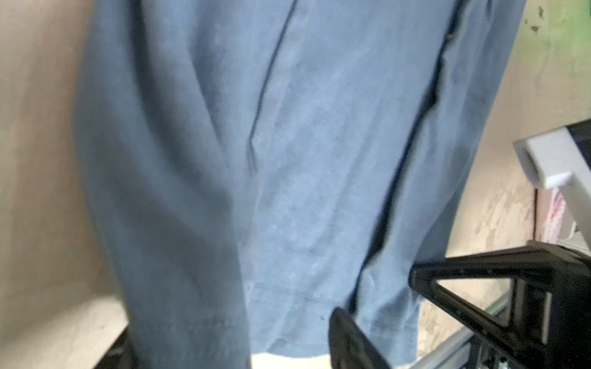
1. How far into the scene is point <341, 262>, counting from the camera (cm)? Roughly is fine. Number only.
18
2. How far off is point <352, 185> from whoever took this picture (cm)? Roughly is fine. Number only.
17
3. Give me the depth of point <268, 225>. (Unit: cm) Roughly is fine. Number only.
13
4. Estimate how far from the lens point <546, 353> is. (Unit: cm) Roughly is fine. Number only.
22
5. Is point <531, 92> nearer the camera than point <437, 197>, or is it the reverse?
point <437, 197>
